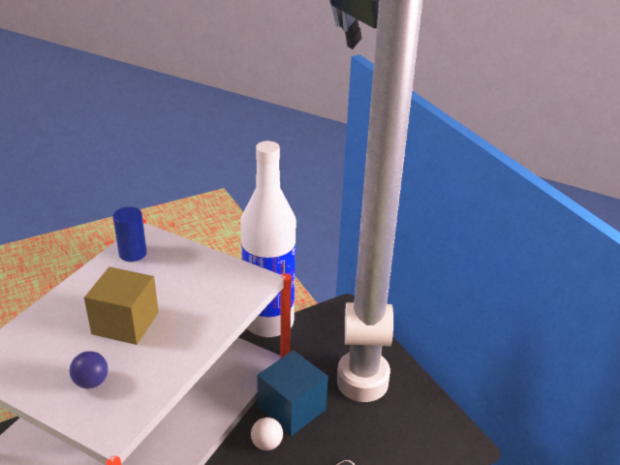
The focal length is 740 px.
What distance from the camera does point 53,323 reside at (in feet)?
2.867

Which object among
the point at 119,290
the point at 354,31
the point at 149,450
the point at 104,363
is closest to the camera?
the point at 104,363

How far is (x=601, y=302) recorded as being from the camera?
3.285 ft

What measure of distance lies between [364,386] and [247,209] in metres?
0.283

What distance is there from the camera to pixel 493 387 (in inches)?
50.50

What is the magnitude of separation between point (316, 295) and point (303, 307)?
143.0 centimetres

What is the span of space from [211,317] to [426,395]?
1.074 feet

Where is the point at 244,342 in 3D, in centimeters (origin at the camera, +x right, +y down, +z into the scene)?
(-9.4, 15.9, 106.5)

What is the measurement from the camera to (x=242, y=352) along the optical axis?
1049 mm

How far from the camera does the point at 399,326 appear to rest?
5.019 ft

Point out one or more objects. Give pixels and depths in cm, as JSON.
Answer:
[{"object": "ball", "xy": [266, 434], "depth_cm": 90.7}, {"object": "block", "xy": [122, 305], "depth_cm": 81.6}, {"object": "bottle", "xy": [269, 234], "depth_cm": 98.4}]

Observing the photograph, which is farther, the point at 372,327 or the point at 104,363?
the point at 372,327

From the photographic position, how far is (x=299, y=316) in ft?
3.716

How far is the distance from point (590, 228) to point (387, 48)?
433 millimetres

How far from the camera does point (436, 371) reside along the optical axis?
144.4cm

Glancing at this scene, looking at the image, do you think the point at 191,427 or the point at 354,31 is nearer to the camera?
the point at 191,427

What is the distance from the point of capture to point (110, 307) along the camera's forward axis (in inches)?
32.39

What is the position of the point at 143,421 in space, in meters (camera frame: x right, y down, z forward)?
(-0.171, 0.195, 0.760)
